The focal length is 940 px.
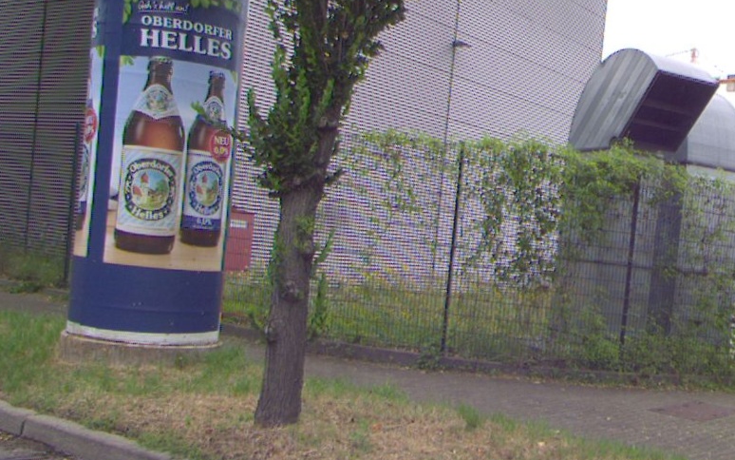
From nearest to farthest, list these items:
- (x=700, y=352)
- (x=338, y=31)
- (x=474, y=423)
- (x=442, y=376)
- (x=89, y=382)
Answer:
1. (x=338, y=31)
2. (x=474, y=423)
3. (x=89, y=382)
4. (x=442, y=376)
5. (x=700, y=352)

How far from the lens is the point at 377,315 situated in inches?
509

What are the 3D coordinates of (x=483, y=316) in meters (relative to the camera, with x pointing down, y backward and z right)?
(1.11, -12.59, 1.56)

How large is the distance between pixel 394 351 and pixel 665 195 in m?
3.94

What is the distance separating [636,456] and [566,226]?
490 centimetres

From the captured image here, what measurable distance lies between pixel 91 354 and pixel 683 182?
22.5ft

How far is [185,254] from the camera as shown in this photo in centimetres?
936

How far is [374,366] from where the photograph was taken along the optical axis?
1154 cm

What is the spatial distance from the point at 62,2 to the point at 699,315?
53.0 ft

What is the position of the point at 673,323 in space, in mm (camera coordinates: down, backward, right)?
(1151, -11655, 3948)

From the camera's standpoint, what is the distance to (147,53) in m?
9.24

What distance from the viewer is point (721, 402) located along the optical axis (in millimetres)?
10672

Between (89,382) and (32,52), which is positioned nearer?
(89,382)

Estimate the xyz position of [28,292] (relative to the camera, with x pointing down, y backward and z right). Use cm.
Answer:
(99, -1635, -521)

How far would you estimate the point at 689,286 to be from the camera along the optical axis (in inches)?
463

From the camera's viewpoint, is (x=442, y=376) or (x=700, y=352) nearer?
(x=442, y=376)

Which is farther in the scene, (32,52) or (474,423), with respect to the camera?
(32,52)

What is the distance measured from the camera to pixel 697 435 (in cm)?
848

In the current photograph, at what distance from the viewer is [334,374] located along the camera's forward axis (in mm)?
10731

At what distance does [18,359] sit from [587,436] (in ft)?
16.9

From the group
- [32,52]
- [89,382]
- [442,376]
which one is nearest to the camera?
[89,382]

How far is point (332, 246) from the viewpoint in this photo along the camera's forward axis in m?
6.99

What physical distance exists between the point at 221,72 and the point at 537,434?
459 cm
